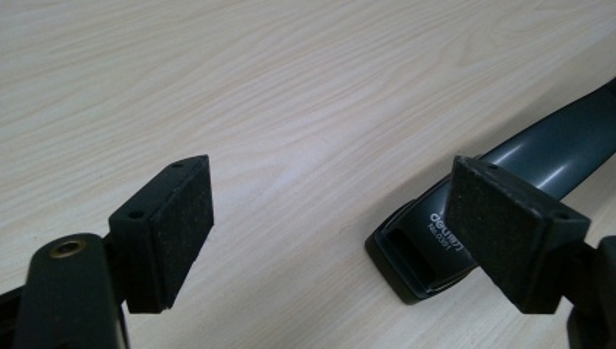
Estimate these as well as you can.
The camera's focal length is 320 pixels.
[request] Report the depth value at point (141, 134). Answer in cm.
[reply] 21.8 centimeters
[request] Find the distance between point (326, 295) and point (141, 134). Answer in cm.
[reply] 16.4 centimeters
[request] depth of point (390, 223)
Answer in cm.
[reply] 17.6 centimeters
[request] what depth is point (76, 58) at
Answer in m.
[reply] 0.246 meters
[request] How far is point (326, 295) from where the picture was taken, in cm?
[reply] 17.9 centimeters
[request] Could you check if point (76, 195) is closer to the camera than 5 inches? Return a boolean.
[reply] False
